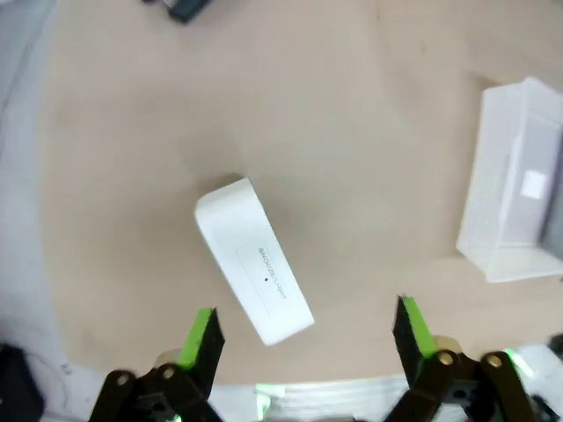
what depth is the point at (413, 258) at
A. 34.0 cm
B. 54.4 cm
A
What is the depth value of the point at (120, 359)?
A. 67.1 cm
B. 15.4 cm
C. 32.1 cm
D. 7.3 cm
C
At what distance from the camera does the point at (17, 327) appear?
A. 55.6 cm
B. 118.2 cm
B
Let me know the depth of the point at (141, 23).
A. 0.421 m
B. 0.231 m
B
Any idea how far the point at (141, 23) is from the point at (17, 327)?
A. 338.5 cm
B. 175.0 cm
B
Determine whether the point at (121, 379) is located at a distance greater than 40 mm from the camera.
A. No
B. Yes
B
